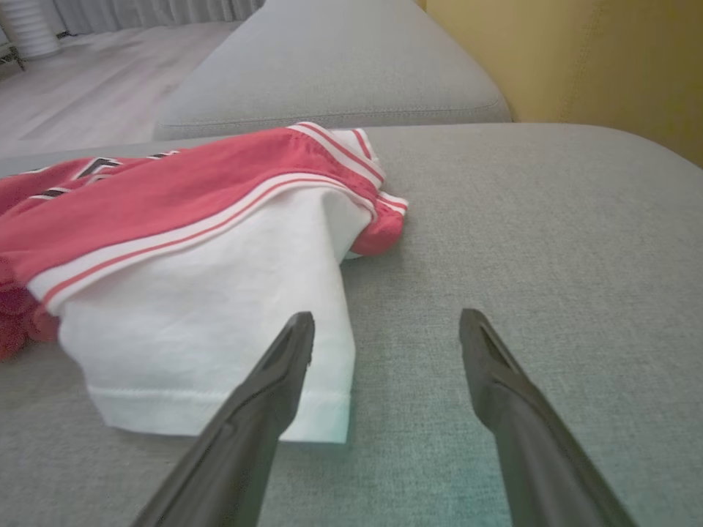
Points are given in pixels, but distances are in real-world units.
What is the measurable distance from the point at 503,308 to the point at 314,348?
10.1cm

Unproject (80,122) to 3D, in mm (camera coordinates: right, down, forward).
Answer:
(-1108, -575, 1575)

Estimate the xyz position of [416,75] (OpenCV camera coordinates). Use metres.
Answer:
(0.099, -0.285, 0.560)

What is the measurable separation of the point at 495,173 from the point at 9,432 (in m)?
0.318

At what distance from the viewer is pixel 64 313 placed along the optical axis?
5.63 inches

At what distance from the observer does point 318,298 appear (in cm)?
14.5

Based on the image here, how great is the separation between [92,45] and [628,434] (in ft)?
12.349

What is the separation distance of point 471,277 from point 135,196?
17.7 cm

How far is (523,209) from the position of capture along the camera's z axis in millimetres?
240

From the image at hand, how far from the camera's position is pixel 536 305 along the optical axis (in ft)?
0.583

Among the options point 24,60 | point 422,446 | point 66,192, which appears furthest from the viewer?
point 24,60

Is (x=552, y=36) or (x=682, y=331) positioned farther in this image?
(x=552, y=36)

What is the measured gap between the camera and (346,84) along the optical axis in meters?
0.544

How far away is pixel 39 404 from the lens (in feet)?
0.515

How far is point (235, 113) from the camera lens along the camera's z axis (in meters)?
0.529

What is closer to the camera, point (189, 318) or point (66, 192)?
point (189, 318)

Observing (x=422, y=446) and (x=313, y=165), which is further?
(x=313, y=165)

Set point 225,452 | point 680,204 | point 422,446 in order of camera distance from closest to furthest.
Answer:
point 225,452, point 422,446, point 680,204

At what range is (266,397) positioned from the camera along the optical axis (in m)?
0.077

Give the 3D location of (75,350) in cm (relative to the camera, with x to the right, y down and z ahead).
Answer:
(-10.4, 3.3, 13.9)

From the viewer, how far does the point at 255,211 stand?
0.169 meters

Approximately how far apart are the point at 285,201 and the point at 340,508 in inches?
5.02

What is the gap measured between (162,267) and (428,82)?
512mm
